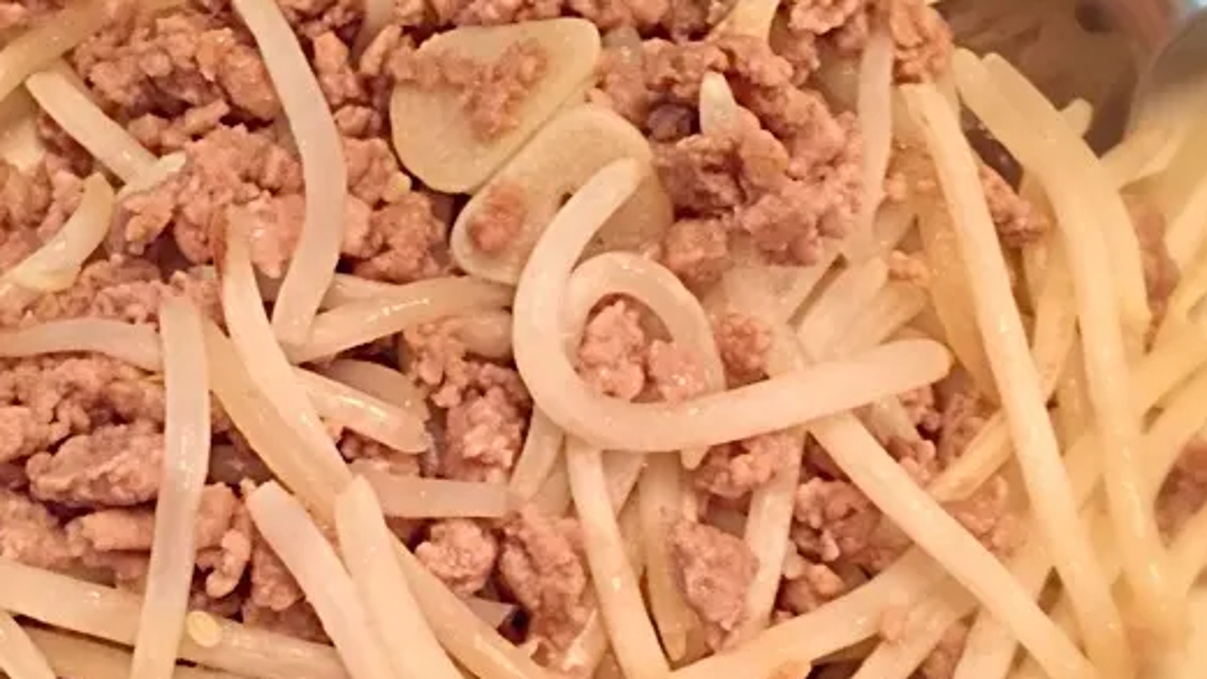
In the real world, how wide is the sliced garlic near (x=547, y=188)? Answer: 1.1 cm
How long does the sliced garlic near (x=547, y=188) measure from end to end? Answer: 1.9 cm
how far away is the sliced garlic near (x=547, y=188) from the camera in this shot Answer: 23.8 cm
